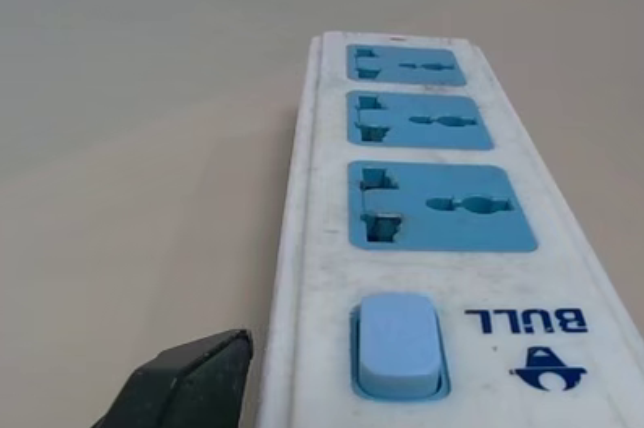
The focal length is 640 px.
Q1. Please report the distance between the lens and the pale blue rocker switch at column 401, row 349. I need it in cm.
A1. 8 cm

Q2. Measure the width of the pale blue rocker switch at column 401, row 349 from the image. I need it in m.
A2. 0.01 m

